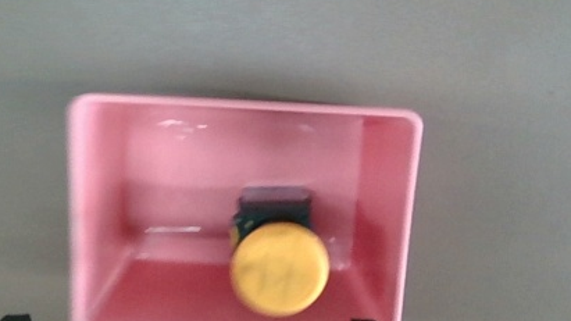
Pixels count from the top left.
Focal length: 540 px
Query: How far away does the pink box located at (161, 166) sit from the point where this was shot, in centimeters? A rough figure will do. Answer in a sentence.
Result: The depth of the pink box located at (161, 166) is 30 centimeters.
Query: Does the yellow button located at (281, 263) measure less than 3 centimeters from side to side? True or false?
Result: False.
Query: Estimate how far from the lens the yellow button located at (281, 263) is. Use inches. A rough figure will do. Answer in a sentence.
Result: Seen from the camera, the yellow button located at (281, 263) lies at a depth of 9 inches.
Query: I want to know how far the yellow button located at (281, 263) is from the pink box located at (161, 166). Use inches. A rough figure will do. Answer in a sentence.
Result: In the real scene, the yellow button located at (281, 263) and the pink box located at (161, 166) are separated by 4 inches, point to point.
